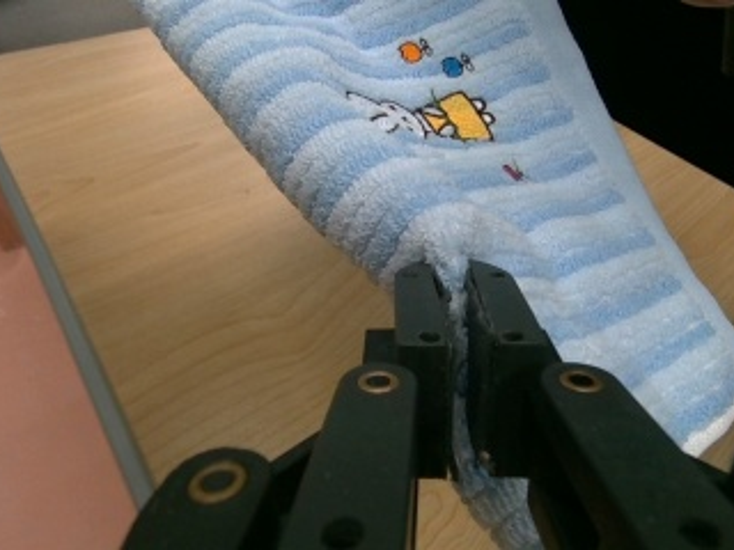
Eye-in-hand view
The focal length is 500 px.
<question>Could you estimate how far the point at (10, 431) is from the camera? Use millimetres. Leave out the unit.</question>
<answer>217</answer>
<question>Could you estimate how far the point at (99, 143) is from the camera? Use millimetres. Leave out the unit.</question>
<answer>350</answer>
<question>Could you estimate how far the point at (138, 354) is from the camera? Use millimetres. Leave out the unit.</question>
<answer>246</answer>
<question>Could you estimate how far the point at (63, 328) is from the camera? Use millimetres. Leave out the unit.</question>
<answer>148</answer>
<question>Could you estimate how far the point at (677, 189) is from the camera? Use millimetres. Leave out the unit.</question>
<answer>367</answer>
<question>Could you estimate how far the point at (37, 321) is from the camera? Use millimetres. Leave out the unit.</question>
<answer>252</answer>
